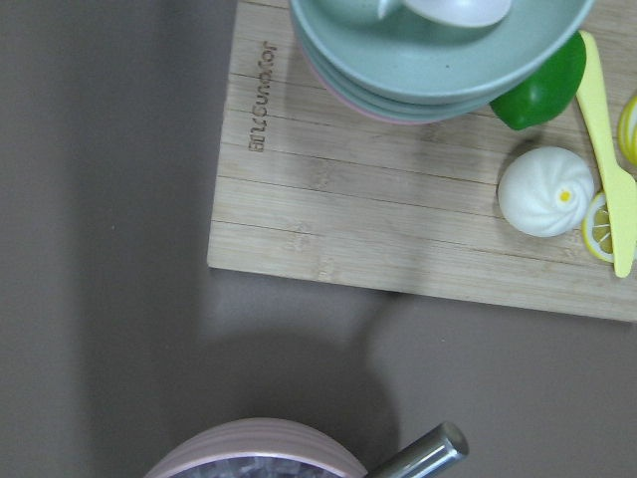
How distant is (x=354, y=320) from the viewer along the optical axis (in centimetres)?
34.2

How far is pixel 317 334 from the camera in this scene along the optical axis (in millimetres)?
343

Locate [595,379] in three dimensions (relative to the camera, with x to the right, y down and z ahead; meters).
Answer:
(0.216, 0.112, 0.360)

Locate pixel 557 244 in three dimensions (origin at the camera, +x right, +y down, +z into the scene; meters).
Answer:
(0.169, 0.005, 0.326)

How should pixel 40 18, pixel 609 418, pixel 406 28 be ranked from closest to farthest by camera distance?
1. pixel 406 28
2. pixel 40 18
3. pixel 609 418

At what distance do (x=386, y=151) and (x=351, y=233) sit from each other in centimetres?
6.0

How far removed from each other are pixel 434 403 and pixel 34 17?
0.389 m

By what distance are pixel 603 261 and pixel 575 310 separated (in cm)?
4.0

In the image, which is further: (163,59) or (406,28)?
(163,59)

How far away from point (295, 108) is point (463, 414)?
10.43 inches

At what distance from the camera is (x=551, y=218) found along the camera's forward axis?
29.0 centimetres

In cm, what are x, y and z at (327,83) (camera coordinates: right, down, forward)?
(0.4, -7.7, 23.1)

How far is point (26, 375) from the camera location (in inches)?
13.33

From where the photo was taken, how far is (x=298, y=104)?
0.983 feet

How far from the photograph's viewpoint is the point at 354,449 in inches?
14.27

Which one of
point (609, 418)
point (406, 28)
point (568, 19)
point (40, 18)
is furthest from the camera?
point (609, 418)

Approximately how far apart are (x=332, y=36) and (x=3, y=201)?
25.1 centimetres

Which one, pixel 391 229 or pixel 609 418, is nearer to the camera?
pixel 391 229

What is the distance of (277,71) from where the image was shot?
0.969 feet

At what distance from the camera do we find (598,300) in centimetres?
33.5

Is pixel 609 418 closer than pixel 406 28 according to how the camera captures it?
No

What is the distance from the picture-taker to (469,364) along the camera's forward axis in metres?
0.353

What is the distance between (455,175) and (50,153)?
10.80 inches
